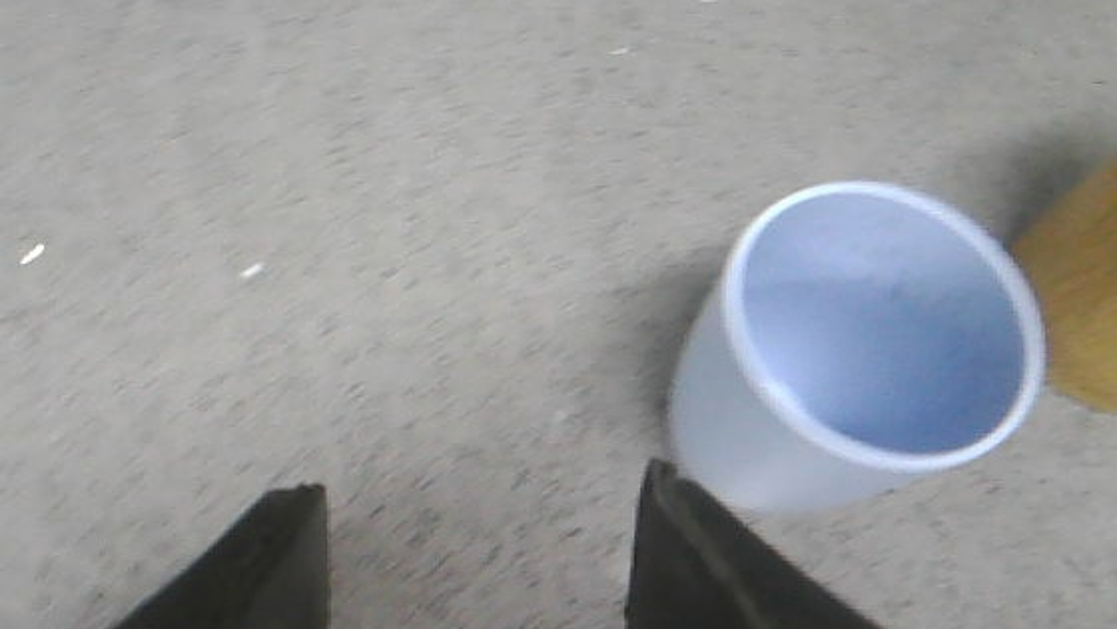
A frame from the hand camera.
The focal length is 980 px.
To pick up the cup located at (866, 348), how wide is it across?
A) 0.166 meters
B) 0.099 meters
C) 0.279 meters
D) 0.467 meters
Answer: B) 0.099 meters
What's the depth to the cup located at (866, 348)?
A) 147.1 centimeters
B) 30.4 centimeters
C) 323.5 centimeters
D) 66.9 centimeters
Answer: B) 30.4 centimeters
